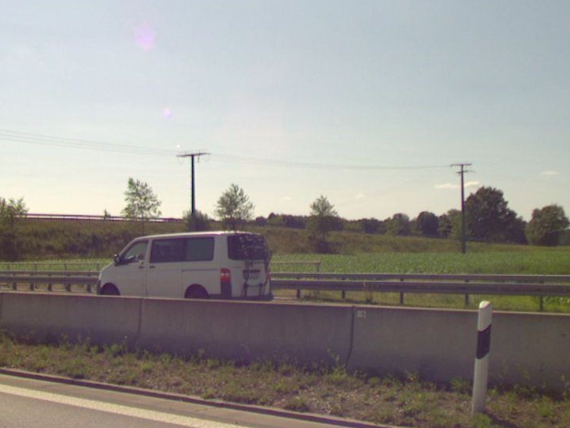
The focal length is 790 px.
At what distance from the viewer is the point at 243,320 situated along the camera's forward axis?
32.5 ft

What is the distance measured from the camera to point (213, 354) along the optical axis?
391 inches

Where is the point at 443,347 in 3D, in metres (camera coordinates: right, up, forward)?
(1.63, -1.36, 8.34)

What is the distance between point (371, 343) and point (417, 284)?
14.1 meters

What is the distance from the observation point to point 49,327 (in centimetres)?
1215

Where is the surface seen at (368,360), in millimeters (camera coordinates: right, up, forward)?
(903, -1570, 8750)

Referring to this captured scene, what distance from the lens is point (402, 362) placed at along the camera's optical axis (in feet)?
27.9

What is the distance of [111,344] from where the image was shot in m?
11.1

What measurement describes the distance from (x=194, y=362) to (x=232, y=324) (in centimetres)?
68

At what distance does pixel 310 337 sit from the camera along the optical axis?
9282 millimetres

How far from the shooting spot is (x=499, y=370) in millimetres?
7867

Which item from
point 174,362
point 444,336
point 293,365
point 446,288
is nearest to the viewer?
point 444,336

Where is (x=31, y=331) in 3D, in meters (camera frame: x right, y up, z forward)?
(-4.10, -1.84, 12.32)

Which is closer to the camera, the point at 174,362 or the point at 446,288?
the point at 174,362

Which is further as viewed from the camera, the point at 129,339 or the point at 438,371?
the point at 129,339

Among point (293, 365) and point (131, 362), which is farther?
point (131, 362)

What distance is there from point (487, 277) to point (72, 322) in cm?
1327

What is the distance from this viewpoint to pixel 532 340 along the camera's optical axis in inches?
313

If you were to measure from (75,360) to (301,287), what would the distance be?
6.63 metres

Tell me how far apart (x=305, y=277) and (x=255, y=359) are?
21.7ft

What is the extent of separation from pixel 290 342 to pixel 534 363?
2866 mm

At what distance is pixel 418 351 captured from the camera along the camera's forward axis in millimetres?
8450

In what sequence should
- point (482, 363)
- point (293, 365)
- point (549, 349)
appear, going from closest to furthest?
point (482, 363) < point (549, 349) < point (293, 365)
